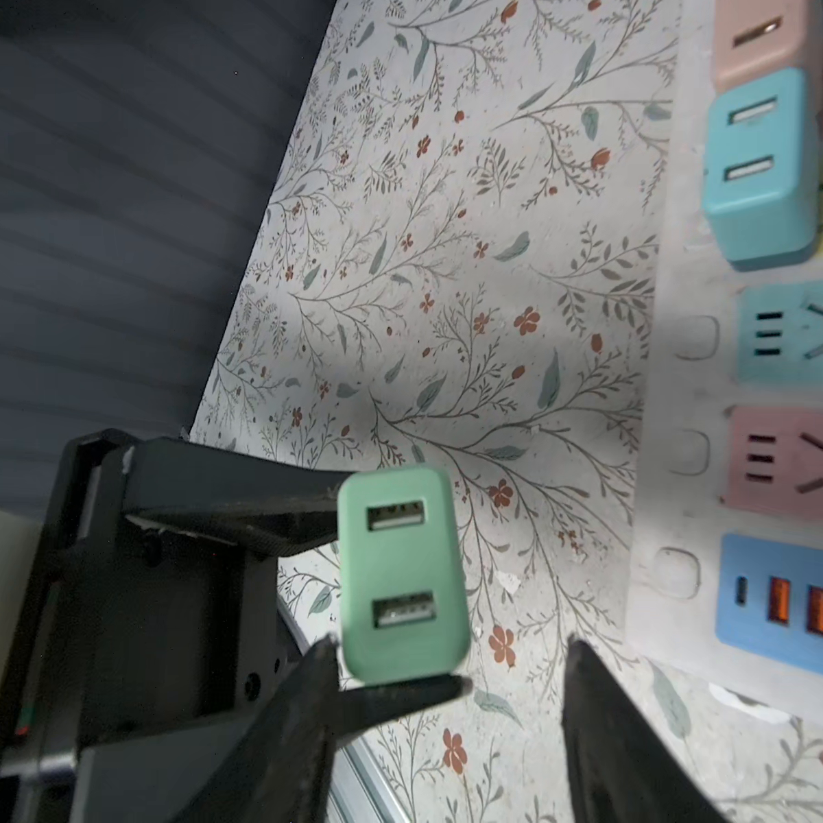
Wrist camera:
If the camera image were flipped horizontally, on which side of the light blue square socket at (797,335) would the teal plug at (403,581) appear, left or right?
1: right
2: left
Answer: 1
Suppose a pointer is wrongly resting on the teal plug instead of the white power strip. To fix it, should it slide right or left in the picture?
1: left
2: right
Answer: 2
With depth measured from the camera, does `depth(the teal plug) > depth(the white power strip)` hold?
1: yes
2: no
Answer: 2
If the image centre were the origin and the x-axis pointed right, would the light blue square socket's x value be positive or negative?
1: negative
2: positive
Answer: 2
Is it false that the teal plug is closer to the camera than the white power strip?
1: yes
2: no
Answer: 2
